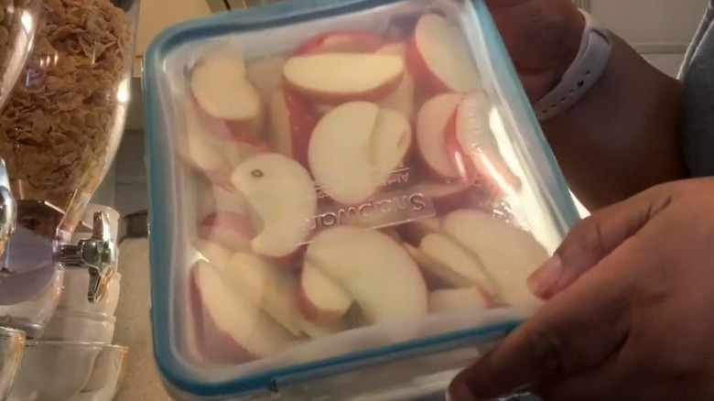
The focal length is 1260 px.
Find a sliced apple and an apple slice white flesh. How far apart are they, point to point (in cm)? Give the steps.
Sliced apple: at (372, 273), depth ≈ 56.5 cm
Apple slice white flesh: at (343, 76), depth ≈ 64.4 cm
Difference across the image ≈ 9.7 cm
Depth difference = 64.4 - 56.5 = 7.9 cm
Straight-line distance = √(difference across the image² + depth difference²) = √(9.7² + 7.9²) = 12.5 cm
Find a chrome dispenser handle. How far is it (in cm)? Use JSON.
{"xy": [93, 256], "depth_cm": 71.6}
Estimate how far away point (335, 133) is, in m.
0.619
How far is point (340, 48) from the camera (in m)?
0.666
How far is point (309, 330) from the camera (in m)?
0.551
